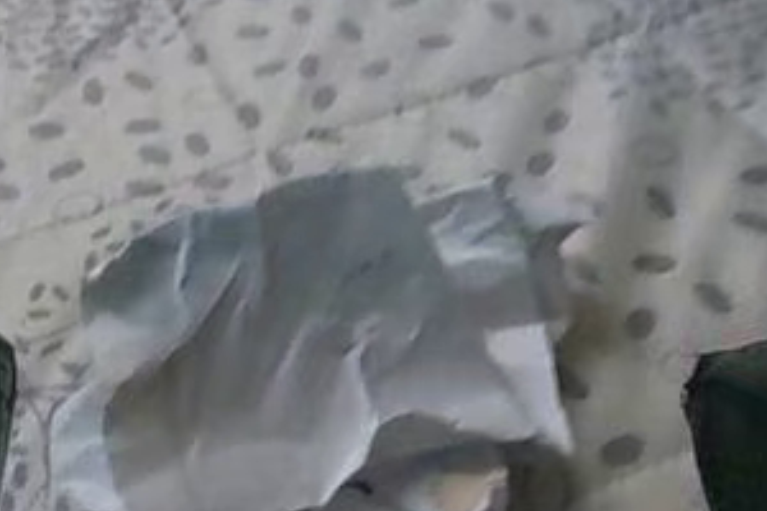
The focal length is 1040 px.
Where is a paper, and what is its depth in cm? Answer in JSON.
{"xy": [325, 353], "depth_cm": 15.3}
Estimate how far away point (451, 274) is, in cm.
16.7
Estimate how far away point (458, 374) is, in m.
0.163
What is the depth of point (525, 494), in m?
0.174
